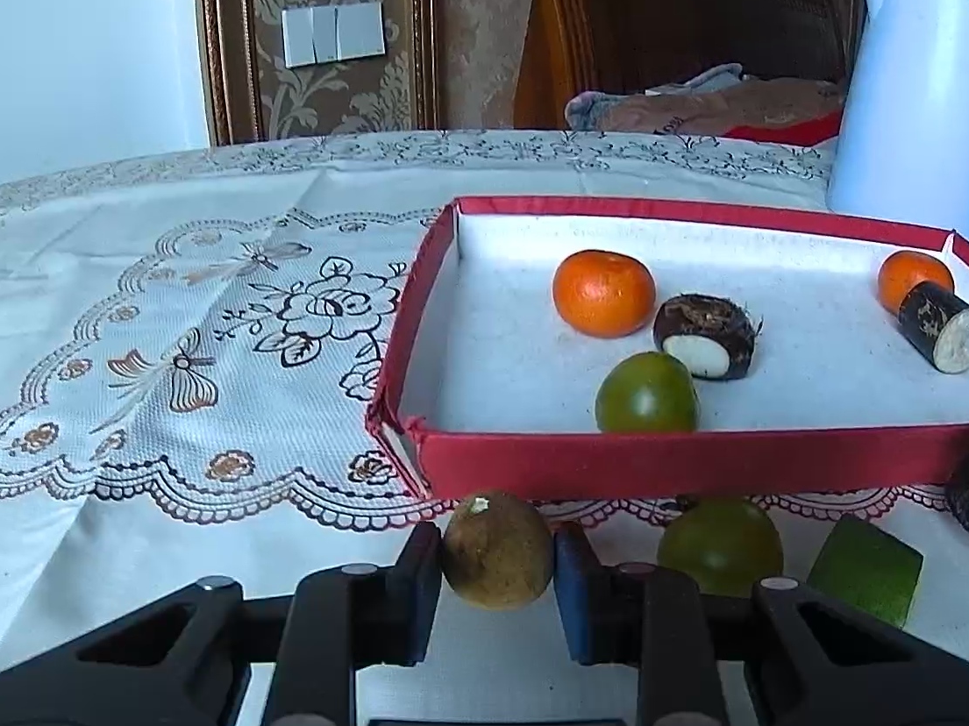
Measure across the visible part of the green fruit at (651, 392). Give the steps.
Actual span ≈ 3.1 cm
Edges: (598, 392), (694, 392)
Apparent span = 694 - 598 = 96 px
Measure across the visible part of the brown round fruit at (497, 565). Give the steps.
Actual span ≈ 2.8 cm
Edges: (497, 491), (497, 608)
Apparent span = 608 - 491 = 117 px
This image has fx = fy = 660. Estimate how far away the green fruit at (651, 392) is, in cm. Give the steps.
Depth = focal length * actual span / apparent span = 660 * 3.1 / 96 = 21.3 cm
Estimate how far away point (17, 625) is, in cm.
14.3
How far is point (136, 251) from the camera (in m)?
0.38
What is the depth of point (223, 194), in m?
0.47
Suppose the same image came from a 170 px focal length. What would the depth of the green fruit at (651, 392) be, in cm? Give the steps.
Depth = focal length * actual span / apparent span = 170 * 3.1 / 96 = 5.5 cm
